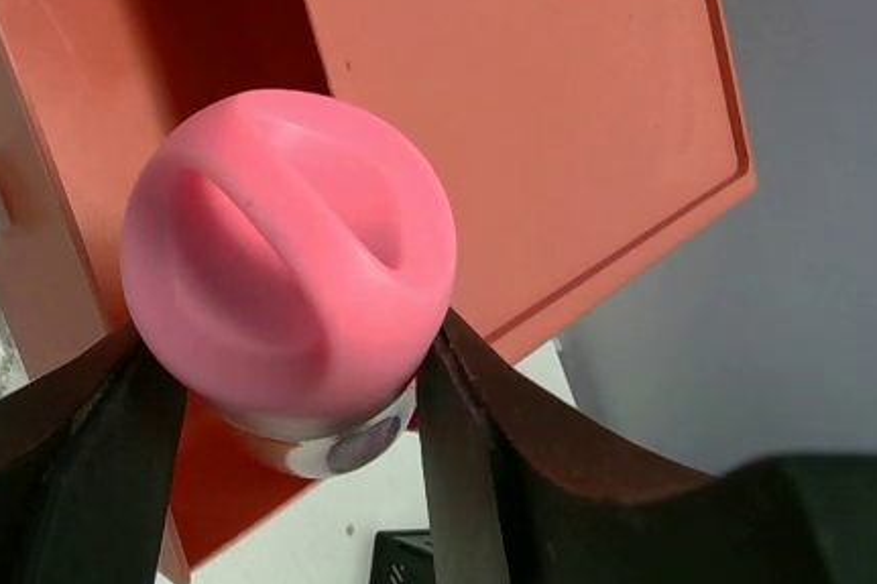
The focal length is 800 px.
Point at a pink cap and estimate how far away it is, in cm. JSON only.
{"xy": [287, 251], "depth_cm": 10.2}
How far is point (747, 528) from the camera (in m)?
0.036
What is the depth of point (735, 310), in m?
0.489
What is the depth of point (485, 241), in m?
0.228
